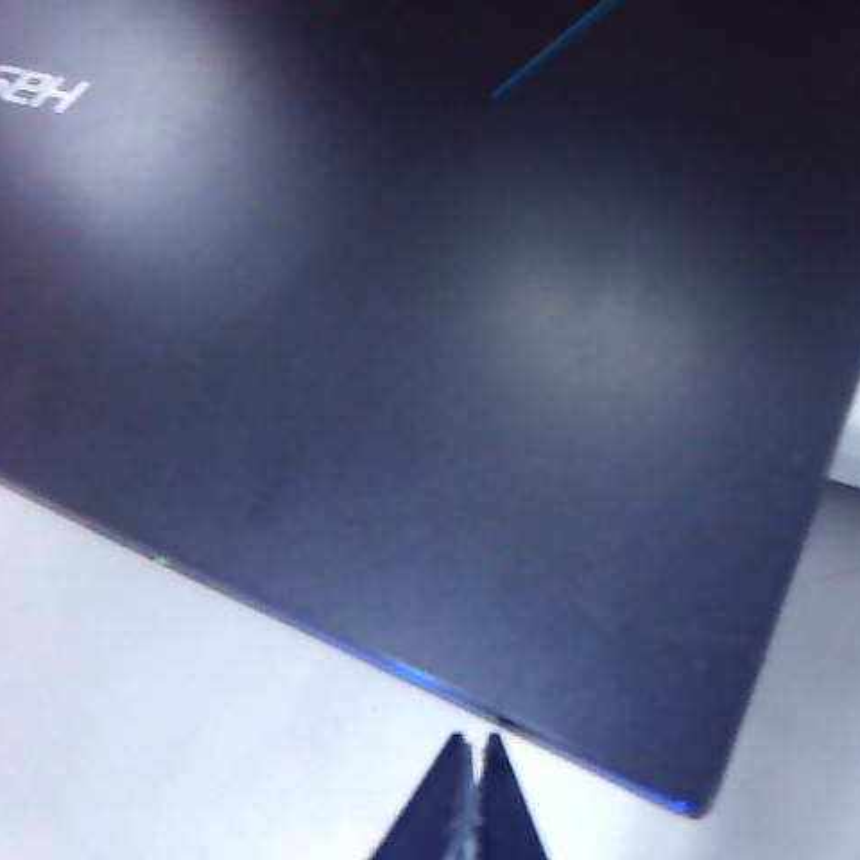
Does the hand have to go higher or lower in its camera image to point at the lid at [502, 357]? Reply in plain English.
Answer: To point right at the lid at [502, 357], the image-frame shift for the gripper is up.
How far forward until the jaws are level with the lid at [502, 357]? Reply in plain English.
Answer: The along-axis distance from the fingertips to the lid at [502, 357] works out to 4.0 centimetres.
